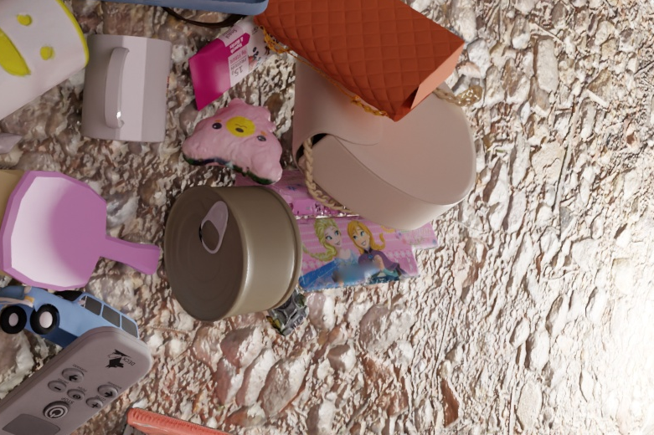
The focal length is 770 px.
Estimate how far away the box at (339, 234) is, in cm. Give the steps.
Opposite edges: (275, 183), (434, 246)
True span: about 18.4 cm
Apparent span = sqrt((434 - 275)^2 + (246 - 183)^2) = 171 px
Depth = focal length * true span / apparent span = 770 * 18.4 / 171 = 82.9 cm
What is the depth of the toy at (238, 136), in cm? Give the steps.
Opposite edges: (181, 147), (282, 147)
True span: about 10.1 cm
Apparent span = 282 - 181 = 101 px
Depth = focal length * true span / apparent span = 770 * 10.1 / 101 = 77.0 cm
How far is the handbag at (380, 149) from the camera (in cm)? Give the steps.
Opposite edges: (291, 146), (474, 146)
True span: about 19.4 cm
Apparent span = 474 - 291 = 183 px
Depth = focal length * true span / apparent span = 770 * 19.4 / 183 = 81.6 cm
